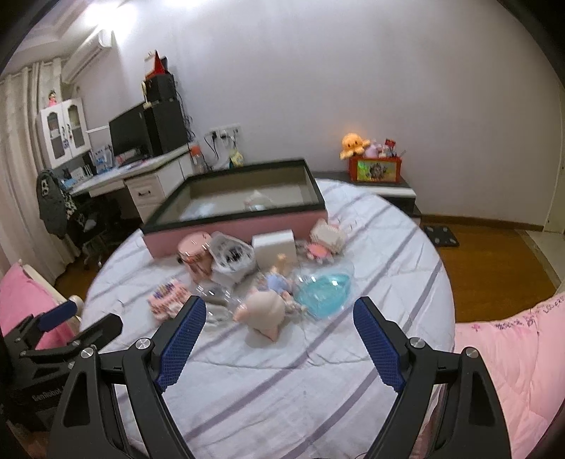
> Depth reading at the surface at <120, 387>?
13.8 cm.
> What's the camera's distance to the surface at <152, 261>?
30.9 cm.
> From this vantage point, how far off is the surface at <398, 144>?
122.8 cm.
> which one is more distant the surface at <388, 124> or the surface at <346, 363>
The surface at <388, 124>.
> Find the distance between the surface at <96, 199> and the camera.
143.7 cm.
